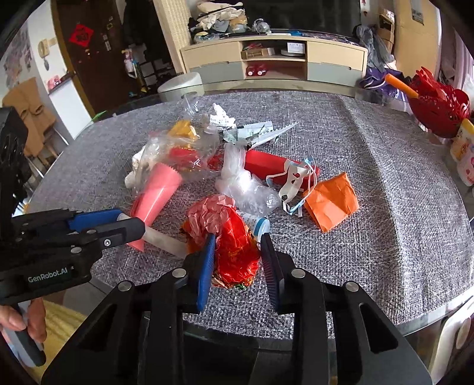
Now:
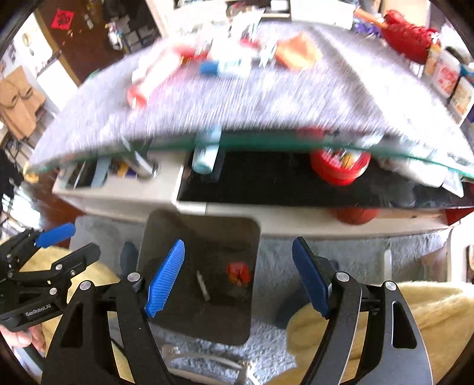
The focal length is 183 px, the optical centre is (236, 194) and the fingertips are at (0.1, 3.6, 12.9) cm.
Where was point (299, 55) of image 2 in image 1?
[334, 204]
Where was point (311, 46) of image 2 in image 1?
[349, 193]
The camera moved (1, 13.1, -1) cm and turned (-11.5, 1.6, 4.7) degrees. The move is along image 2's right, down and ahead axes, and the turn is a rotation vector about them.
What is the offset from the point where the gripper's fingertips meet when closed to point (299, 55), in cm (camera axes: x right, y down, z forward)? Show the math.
Match in image 1: (334, 204)
Lens distortion: too large to triangulate
Depth ≈ 15.3 cm
Right of the camera ≈ 7.1 cm
Down from the camera ≈ -15.8 cm
Offset = (right, down, depth) - fingertips = (7.1, -15.8, 15.3) - (0.1, 3.6, 12.9) = (7.0, -19.4, 2.4) cm
Between the fingers? no
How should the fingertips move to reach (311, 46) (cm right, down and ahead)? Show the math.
Match in image 1: (349, 193)
Lens distortion: too large to triangulate
Depth ≈ 14.3 cm
Right of the camera ≈ 8.5 cm
Down from the camera ≈ -16.9 cm
Offset = (right, down, depth) - fingertips = (8.5, -16.9, 14.3) - (0.1, 3.6, 12.9) = (8.4, -20.5, 1.4) cm
Between the fingers? no
